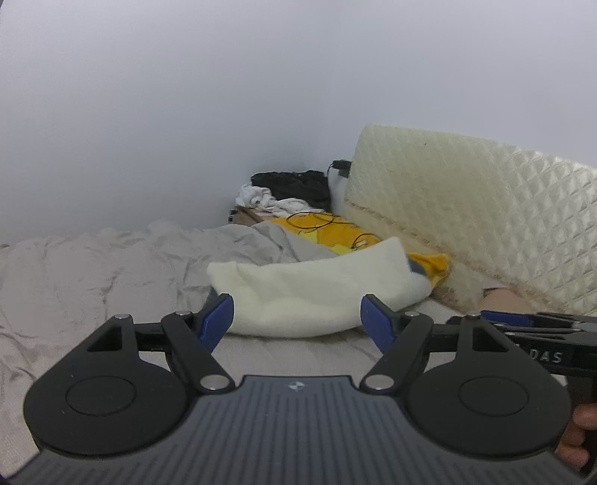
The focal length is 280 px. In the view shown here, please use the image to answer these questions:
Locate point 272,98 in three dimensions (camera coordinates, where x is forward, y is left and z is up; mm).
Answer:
(1432, 158, 750)

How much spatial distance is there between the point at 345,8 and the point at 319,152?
3.310 feet

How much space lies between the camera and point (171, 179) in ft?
4.226

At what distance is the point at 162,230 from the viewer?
88.8 centimetres

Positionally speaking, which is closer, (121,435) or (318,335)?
(121,435)

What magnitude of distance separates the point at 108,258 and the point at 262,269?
47.5 cm

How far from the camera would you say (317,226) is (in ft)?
3.419

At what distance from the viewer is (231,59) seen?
123.2 cm

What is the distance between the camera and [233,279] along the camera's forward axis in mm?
563

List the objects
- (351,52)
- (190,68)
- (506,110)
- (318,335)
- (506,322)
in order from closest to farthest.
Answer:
(506,322) → (318,335) → (506,110) → (190,68) → (351,52)

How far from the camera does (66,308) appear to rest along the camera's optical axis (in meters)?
0.441

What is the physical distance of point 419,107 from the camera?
1037 mm

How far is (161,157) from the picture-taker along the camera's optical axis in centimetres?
122.8

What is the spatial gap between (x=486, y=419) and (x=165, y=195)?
1.468 metres

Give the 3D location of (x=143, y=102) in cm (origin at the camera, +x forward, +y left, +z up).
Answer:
(108.8, 75.0, 62.7)

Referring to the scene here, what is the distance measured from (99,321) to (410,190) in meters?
0.964

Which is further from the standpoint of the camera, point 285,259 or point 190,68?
point 190,68

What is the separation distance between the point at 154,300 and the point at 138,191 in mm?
881

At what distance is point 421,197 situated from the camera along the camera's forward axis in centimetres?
86.5

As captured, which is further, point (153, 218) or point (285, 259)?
point (153, 218)

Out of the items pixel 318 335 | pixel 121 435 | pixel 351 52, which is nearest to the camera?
pixel 121 435

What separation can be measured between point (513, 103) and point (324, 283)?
879mm

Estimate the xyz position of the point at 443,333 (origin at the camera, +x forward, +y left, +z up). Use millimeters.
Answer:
(83, -49, -34)
